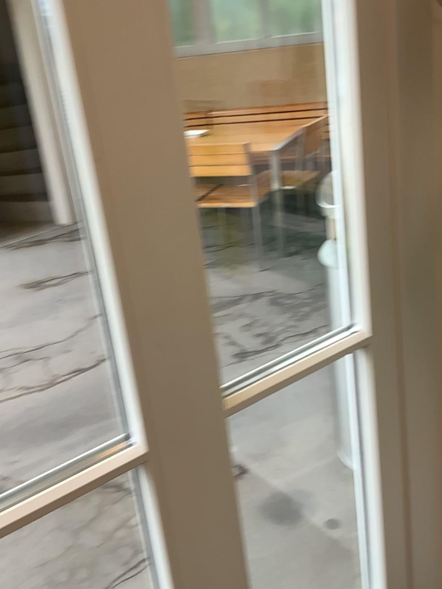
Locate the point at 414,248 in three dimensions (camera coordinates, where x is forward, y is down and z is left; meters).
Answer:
(1.42, -0.09, -0.39)

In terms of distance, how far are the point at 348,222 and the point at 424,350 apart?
38cm

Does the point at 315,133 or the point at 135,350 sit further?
the point at 315,133

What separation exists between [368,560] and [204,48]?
56.4 inches

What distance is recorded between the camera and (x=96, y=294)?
3.07 meters

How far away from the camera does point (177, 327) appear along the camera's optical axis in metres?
1.11

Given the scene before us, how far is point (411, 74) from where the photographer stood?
128 centimetres

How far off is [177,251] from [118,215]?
0.38 ft

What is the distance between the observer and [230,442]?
2.53 m

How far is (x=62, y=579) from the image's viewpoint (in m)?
2.19

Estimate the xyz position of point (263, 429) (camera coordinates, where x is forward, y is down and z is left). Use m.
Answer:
(2.38, 0.46, -0.14)

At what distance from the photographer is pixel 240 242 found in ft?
6.98

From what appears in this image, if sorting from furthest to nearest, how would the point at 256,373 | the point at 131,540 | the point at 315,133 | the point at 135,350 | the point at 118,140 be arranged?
the point at 131,540, the point at 315,133, the point at 256,373, the point at 135,350, the point at 118,140

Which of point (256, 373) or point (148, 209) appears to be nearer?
point (148, 209)

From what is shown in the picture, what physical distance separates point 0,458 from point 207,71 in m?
1.78

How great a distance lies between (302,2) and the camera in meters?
1.57

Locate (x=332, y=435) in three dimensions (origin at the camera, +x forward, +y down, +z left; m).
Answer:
(2.04, 0.41, -0.32)

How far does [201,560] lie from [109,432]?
69.2 inches

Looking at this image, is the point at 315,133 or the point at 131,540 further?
the point at 131,540

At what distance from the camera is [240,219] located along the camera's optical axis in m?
2.10

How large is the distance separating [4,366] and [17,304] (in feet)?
2.62

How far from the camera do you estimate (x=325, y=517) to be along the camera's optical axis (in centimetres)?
223

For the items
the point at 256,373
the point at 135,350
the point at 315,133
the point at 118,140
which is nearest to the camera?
the point at 118,140
